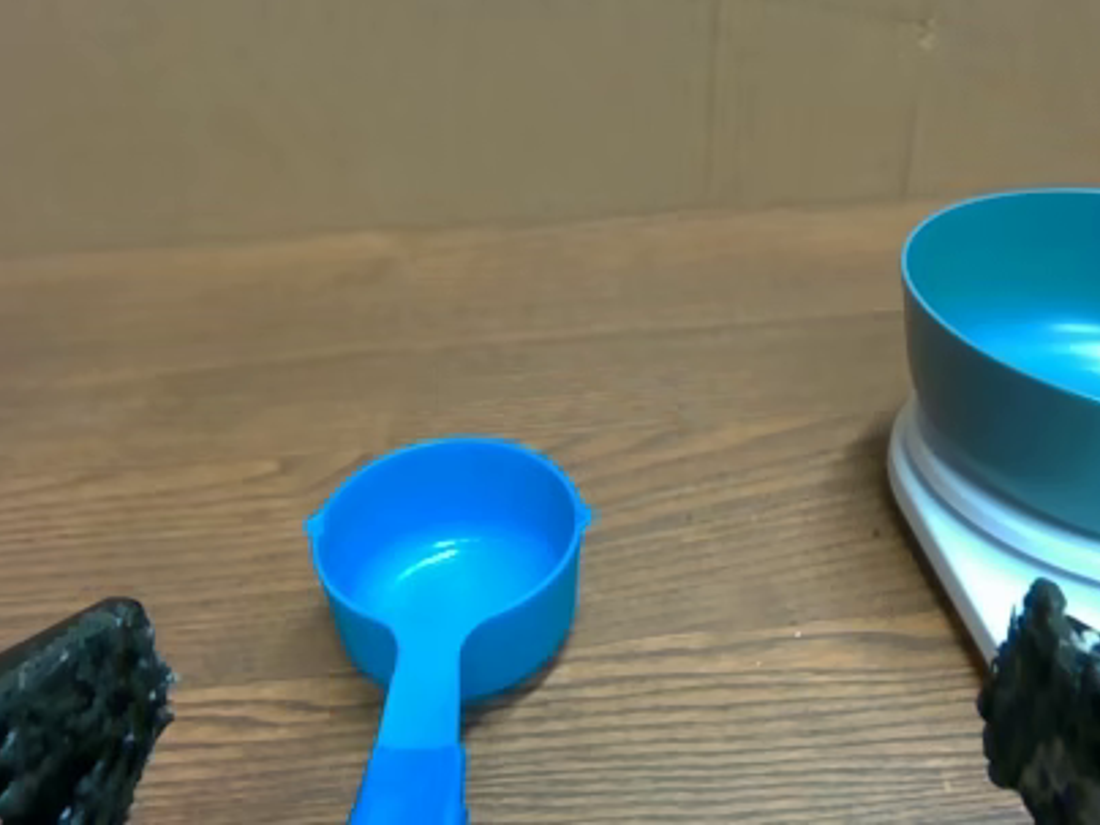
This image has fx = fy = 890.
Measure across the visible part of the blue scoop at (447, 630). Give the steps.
True size ≈ 7.0 cm
Endpoints: (347, 645), (573, 613)
Size in the image = √((573 − 347)² + (645 − 613)²) = 228 px
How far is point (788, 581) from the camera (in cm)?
32.6
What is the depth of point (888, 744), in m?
0.27
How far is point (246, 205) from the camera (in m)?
0.60
